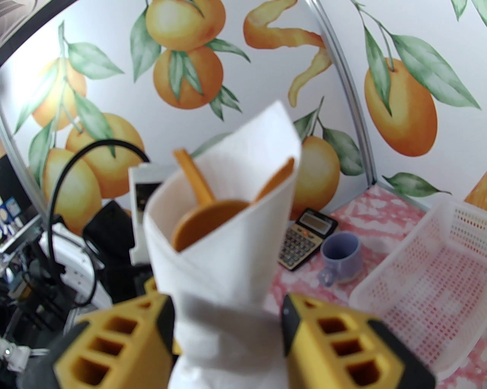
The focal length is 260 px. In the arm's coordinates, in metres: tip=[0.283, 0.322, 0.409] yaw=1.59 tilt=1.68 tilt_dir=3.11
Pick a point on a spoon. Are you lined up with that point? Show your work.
Spoon: at (205, 223)
Going straight down, the gripper lands at: (234, 309)
Error right in the picture: about 0.003 m
Error up in the picture: about 0.012 m
Picture right, in the arm's axes = (cos(yaw), sin(yaw)) = (cos(1.59), sin(1.59)) = (-0.019, 1.000)
Picture up, in the arm's axes = (-sin(yaw), cos(yaw)) = (-1.000, -0.019)
Move = error right * picture right + error up * picture up = 0.003 * (-0.019, 1.000) + 0.012 * (-1.000, -0.019) = (-0.012, 0.003) m
Goal = tip + move = (0.283, 0.322) + (-0.012, 0.003) = (0.271, 0.325) m
Length of the move = sqrt((-0.012)^2 + 0.003^2) = 0.012 m
Lined up (within 0.02 m)? 0.012 < 0.02, so yes
